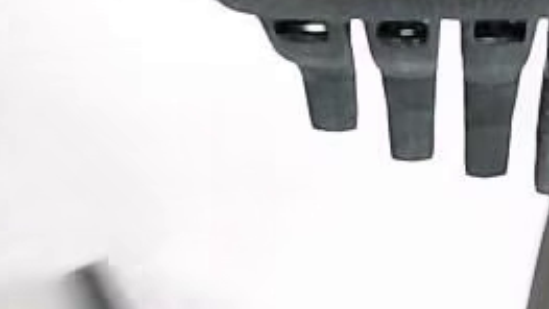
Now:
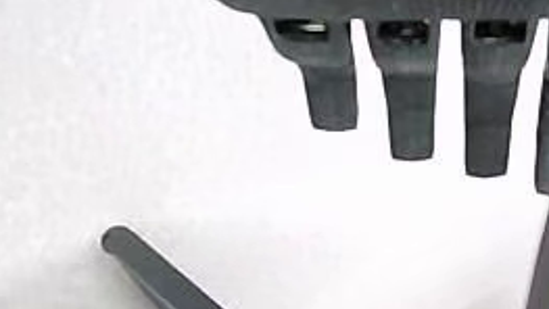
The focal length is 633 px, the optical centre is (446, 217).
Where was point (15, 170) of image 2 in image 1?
[16, 187]
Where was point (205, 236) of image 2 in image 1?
[171, 299]
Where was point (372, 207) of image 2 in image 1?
out of view
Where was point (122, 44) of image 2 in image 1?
[157, 107]
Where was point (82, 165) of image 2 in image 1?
[80, 201]
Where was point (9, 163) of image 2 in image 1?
[13, 180]
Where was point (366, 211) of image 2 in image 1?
out of view
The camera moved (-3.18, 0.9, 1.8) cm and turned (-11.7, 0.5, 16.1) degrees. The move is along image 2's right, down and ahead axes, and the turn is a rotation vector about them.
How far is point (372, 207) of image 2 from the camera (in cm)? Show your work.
Match in image 1: out of view, so can't triangulate
Depth ≈ 93.0 cm
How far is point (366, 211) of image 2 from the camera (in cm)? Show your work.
Match in image 1: out of view, so can't triangulate
Depth ≈ 92.4 cm
